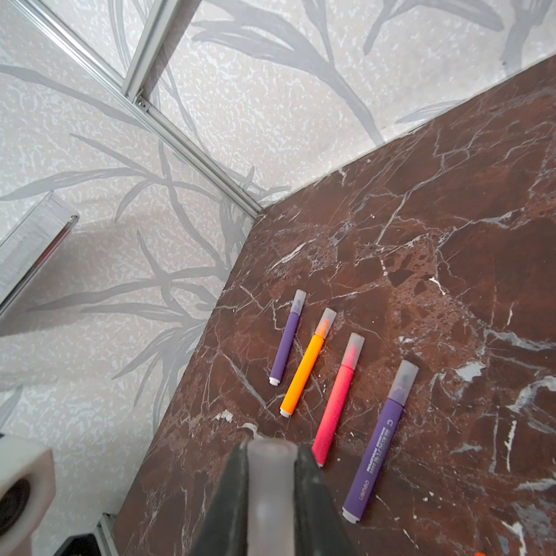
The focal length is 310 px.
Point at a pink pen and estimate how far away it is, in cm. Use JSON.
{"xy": [354, 346], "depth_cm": 34.7}
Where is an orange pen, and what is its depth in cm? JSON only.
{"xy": [317, 342], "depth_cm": 39.5}
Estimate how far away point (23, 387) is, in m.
0.561
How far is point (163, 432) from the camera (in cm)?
59.4
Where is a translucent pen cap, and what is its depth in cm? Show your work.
Pixel: (406, 373)
Endpoints: (395, 401), (410, 363)
Span in pixels = √((410 − 395)² + (401 − 363)²) = 41 px
Actual span ≈ 3.5 cm
Distance = focal length × actual span ÷ span in pixels = 310 × 3.5 ÷ 41 = 26.5 cm
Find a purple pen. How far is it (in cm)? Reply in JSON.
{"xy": [382, 437], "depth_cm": 27.1}
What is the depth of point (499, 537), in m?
0.196
